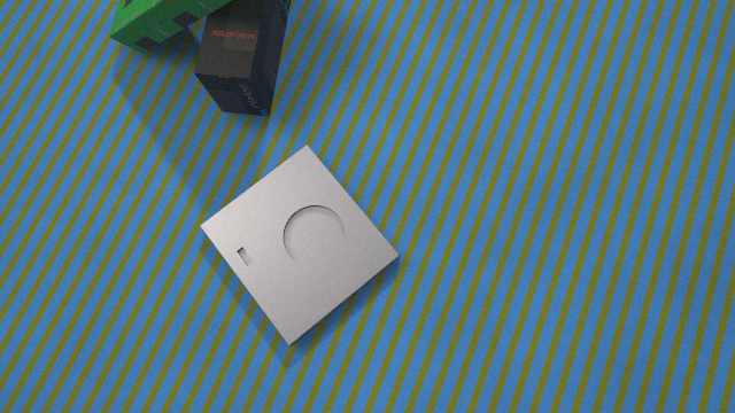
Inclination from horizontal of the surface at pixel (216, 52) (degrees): 0
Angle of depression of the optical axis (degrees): 76
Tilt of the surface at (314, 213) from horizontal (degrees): 1
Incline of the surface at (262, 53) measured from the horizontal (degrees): 90
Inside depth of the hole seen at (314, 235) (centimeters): 0.3
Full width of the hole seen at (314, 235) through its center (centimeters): 3.7
